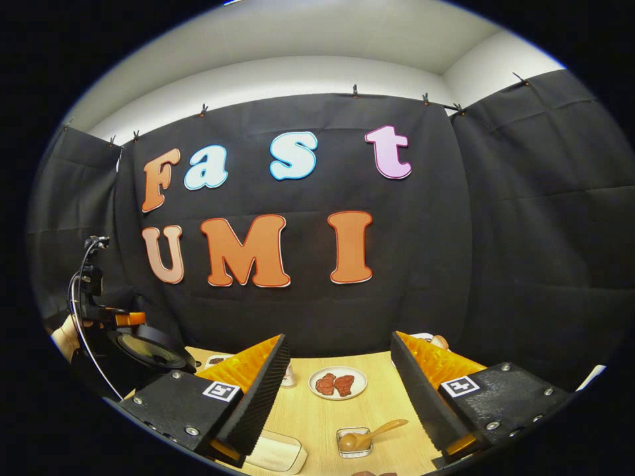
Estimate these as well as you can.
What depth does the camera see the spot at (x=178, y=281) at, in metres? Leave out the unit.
0.840
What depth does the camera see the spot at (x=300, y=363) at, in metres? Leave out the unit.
0.732
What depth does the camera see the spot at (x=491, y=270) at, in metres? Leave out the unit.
0.657
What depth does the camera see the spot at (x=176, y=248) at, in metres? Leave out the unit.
0.818
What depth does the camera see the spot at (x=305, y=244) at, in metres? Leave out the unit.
0.806
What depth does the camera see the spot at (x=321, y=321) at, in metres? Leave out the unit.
0.817
